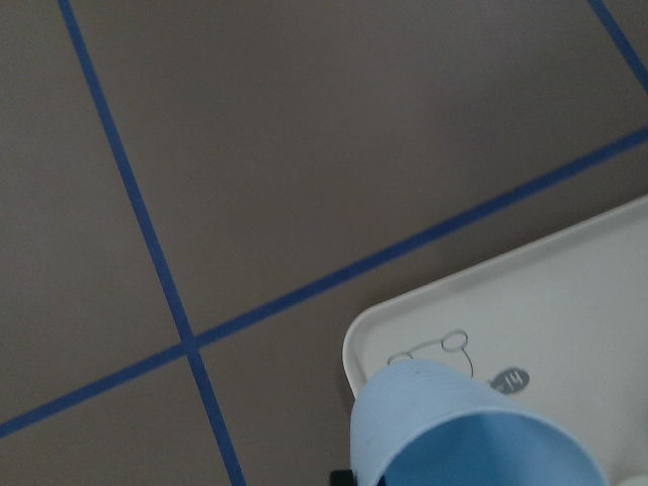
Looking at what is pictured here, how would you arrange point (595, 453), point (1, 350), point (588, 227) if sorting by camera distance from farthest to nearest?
point (1, 350)
point (588, 227)
point (595, 453)

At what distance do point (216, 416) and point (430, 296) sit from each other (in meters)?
0.183

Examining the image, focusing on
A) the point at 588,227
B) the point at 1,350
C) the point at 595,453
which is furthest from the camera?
the point at 1,350

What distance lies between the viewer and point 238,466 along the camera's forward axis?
341 millimetres

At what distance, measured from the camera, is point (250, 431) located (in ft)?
1.132

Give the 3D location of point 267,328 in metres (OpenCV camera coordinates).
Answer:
(-0.043, 0.063, 0.359)

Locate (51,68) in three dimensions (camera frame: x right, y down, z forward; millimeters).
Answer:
(-249, -162, 427)

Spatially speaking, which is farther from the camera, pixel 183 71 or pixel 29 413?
pixel 183 71

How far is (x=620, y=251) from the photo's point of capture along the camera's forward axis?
13.49 inches

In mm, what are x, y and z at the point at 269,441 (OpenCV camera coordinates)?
(-40, 143, 342)

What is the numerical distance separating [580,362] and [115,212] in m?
0.376

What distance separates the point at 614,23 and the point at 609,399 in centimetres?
29.6

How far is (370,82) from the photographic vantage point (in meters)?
0.393

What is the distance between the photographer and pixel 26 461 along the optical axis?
1.169ft

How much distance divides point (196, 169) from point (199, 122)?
43mm

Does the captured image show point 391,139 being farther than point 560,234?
Yes

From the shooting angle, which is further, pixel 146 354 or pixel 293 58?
pixel 293 58

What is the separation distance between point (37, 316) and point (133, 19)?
0.899ft

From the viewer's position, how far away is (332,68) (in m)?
0.399

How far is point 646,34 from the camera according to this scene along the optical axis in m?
0.378

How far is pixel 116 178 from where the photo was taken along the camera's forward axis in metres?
0.398

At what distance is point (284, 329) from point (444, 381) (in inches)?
7.48

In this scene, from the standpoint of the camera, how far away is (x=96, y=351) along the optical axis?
369 mm
